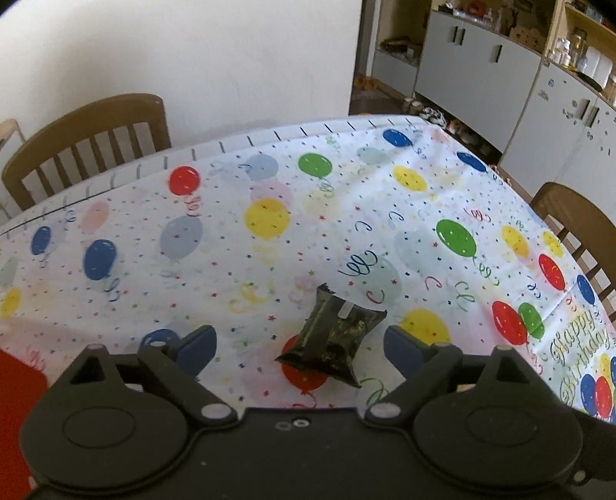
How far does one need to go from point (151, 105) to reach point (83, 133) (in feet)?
0.59

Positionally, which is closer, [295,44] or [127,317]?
[127,317]

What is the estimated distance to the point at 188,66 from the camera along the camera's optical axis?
710 millimetres

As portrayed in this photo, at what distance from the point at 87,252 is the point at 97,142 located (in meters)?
0.46

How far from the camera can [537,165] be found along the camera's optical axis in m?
1.27

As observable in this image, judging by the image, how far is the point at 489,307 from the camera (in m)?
0.22

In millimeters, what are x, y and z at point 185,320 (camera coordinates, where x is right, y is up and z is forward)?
(-90, -45, 205)

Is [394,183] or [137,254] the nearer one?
[137,254]

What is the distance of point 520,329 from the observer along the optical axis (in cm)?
20.4

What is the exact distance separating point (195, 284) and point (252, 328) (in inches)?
2.44

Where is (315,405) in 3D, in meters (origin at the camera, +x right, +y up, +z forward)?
(0.009, -0.095, 0.173)

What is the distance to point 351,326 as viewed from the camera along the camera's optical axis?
18.3 cm

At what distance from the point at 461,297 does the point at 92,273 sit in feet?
1.13

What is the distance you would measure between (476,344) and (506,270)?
10.2cm

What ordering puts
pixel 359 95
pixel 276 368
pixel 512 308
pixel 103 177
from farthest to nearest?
pixel 359 95 > pixel 103 177 > pixel 512 308 > pixel 276 368

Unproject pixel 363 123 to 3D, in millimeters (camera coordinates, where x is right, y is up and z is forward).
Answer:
(92, 211, 395)

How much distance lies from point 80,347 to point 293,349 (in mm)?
182

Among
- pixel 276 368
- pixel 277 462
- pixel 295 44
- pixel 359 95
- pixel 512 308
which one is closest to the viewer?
pixel 277 462

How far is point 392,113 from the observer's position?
6.689 feet

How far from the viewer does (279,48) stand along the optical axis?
0.78 meters

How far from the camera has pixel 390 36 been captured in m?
2.02

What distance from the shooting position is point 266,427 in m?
0.06

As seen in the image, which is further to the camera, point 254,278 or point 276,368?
point 254,278
